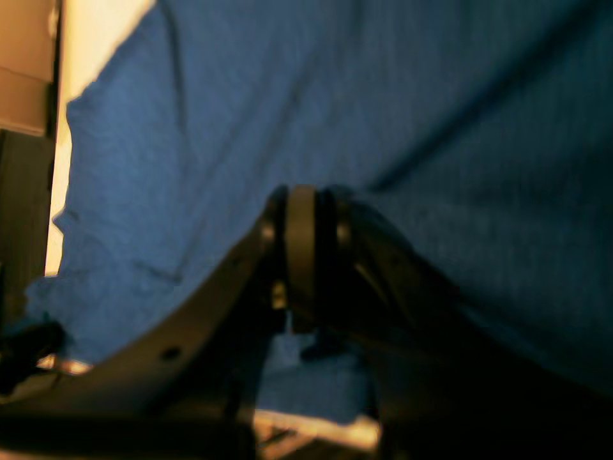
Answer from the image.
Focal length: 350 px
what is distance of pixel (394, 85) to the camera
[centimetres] About 15.9 cm.
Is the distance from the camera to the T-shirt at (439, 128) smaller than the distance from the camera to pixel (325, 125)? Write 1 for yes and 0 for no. 1
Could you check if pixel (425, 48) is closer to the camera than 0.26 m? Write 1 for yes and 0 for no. 1
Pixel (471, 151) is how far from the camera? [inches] That's 5.4 in.
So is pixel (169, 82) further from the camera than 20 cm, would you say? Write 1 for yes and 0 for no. 1
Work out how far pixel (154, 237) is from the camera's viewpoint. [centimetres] Roughly 31.3 cm.
